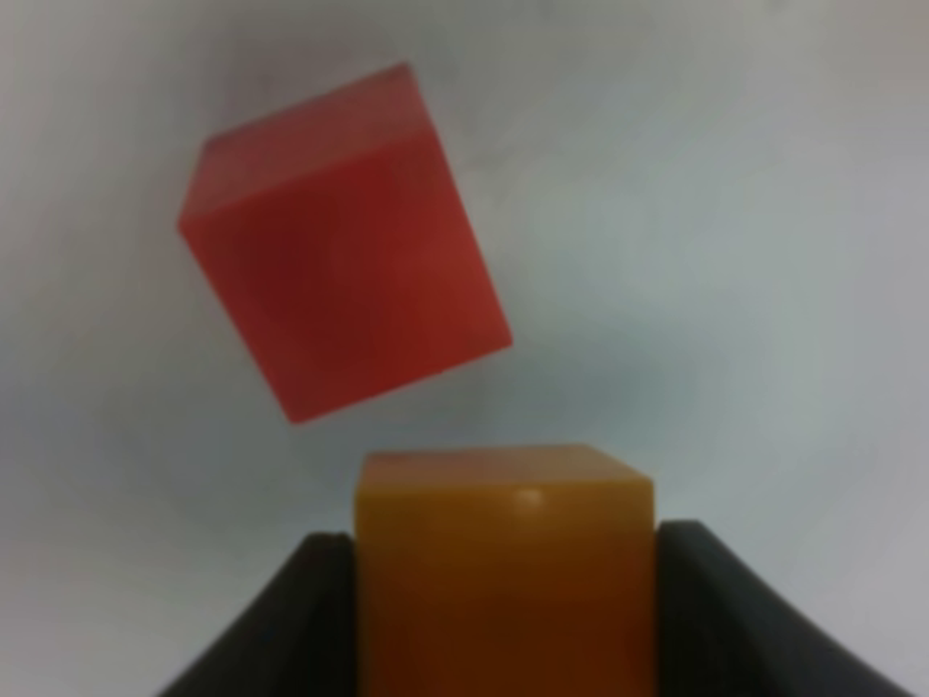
Verify: width of the red cube @ (343,260) > 7 cm? (yes/no)
No.
Tell me the distance between the camera and the orange cube @ (500,558). I need it in centimeters.
11.7 cm.
Estimate depth: the red cube @ (343,260). I need it in centimeters.
13.4 cm.
Distance from the orange cube @ (500,558) to the red cube @ (343,260)? I need it in centimeters.
5.0 cm.
